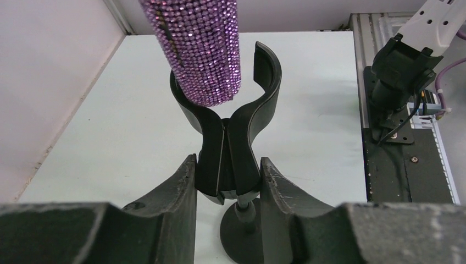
How far must I translate sideways so my jaws align with the purple glitter microphone seen at (194, 24)? Measure in inches.
left by 0.6

Along the gripper's axis, how far is the purple glitter microphone seen at (194, 24) ahead of the jaws? Measure in inches.
0.4

